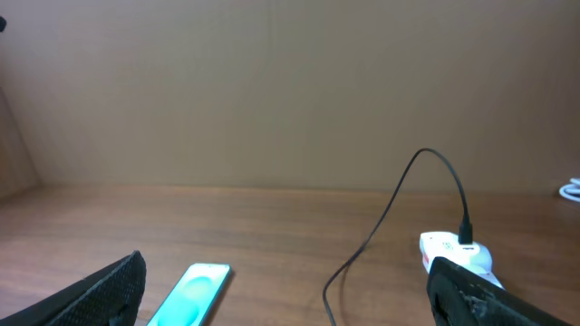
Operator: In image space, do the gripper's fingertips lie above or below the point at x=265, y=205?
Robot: below
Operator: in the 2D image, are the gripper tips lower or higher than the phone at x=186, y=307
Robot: higher
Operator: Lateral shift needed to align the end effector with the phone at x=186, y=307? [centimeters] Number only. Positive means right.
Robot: -12.9
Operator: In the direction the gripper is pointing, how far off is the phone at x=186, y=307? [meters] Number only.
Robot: 0.188
